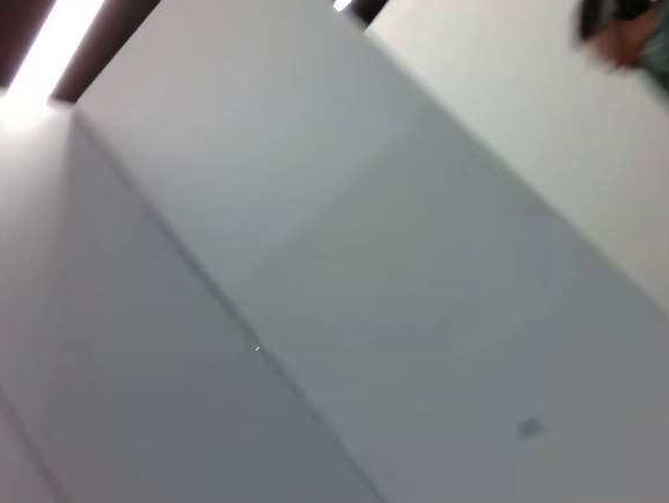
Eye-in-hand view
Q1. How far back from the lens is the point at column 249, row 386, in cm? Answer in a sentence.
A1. Looking through the camera, the point at column 249, row 386 is about 87.0 cm away.

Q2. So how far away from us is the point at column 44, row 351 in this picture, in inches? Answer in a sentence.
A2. Along the camera's viewing axis, the point at column 44, row 351 is 26.6 in out.

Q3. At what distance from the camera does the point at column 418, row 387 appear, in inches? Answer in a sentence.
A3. The range from the camera to the point at column 418, row 387 is 34.8 in.

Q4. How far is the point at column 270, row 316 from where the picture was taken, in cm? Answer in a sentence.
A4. Along the camera's viewing axis, the point at column 270, row 316 is 96.2 cm out.

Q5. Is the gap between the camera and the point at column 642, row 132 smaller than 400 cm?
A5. yes

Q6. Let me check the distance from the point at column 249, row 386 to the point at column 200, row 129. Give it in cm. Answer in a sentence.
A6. The point at column 249, row 386 and the point at column 200, row 129 sit about 39.5 cm from each other.

